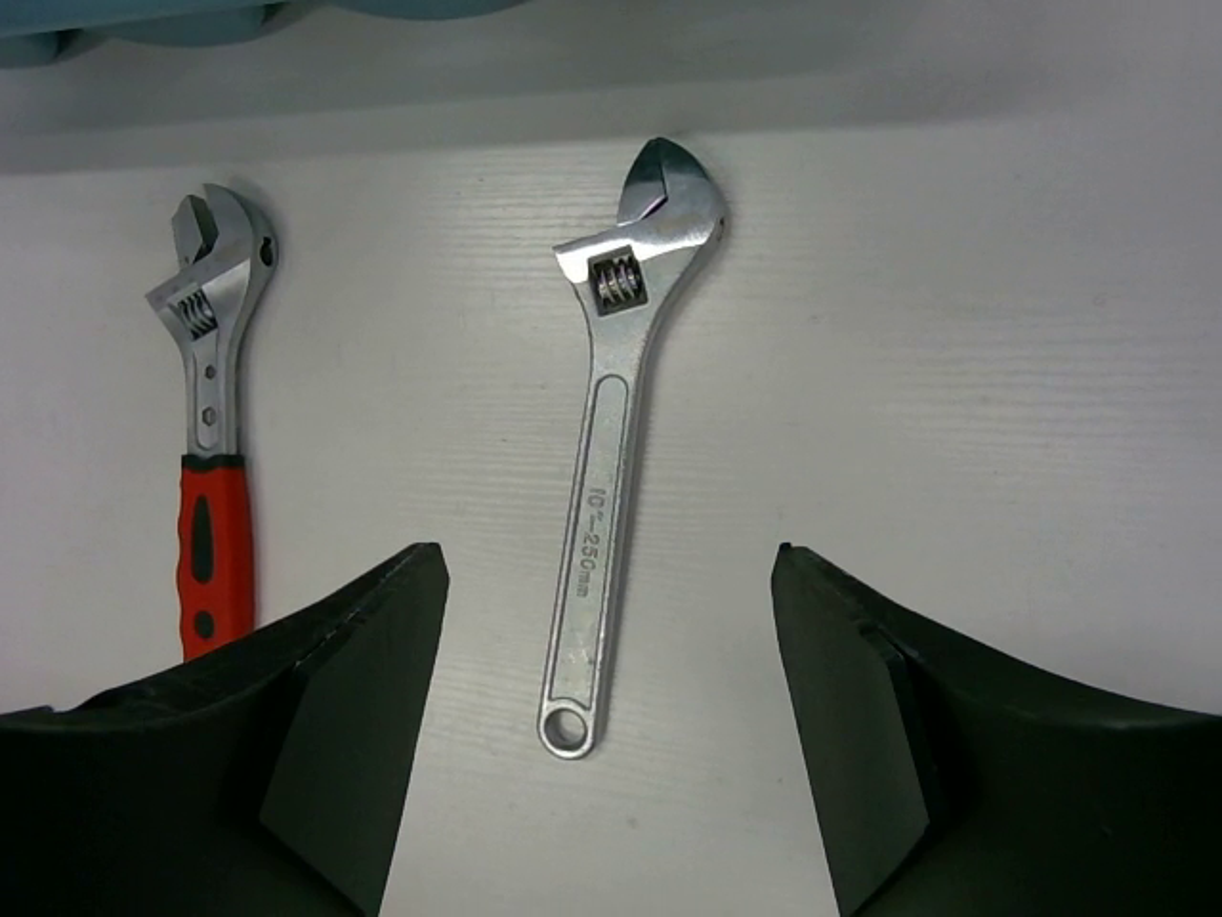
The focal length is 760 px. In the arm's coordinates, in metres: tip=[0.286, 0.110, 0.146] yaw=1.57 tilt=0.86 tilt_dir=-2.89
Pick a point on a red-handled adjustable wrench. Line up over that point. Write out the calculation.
Red-handled adjustable wrench: at (216, 537)
Spot straight below the gripper: (716, 498)
Error right in the picture ≈ -0.225 m
Error up in the picture ≈ -0.021 m
Picture right, in the arm's axes = (cos(yaw), sin(yaw)) = (cos(1.57), sin(1.57)) = (0.001, 1.000)
Picture up, in the arm's axes = (-sin(yaw), cos(yaw)) = (-1.000, 0.001)
Move = error right * picture right + error up * picture up = -0.225 * (0.001, 1.000) + (-0.021) * (-1.000, 0.001) = (0.021, -0.225) m
Goal = tip + move = (0.286, 0.110) + (0.021, -0.225) = (0.307, -0.115) m
Length of the move = sqrt(0.021^2 + (-0.225)^2) = 0.226 m
Lined up before moving (within 0.02 m)? 0.226 >= 0.02, so no
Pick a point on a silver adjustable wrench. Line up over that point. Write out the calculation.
Silver adjustable wrench: at (608, 423)
Spot straight below the gripper: (716, 498)
Error right in the picture ≈ -0.041 m
Error up in the picture ≈ 0.029 m
Picture right, in the arm's axes = (cos(yaw), sin(yaw)) = (cos(1.57), sin(1.57)) = (0.001, 1.000)
Picture up, in the arm's axes = (-sin(yaw), cos(yaw)) = (-1.000, 0.001)
Move = error right * picture right + error up * picture up = -0.041 * (0.001, 1.000) + 0.029 * (-1.000, 0.001) = (-0.029, -0.041) m
Goal = tip + move = (0.286, 0.110) + (-0.029, -0.041) = (0.257, 0.069) m
Length of the move = sqrt((-0.029)^2 + (-0.041)^2) = 0.050 m
Lined up before moving (within 0.02 m)? 0.050 >= 0.02, so no
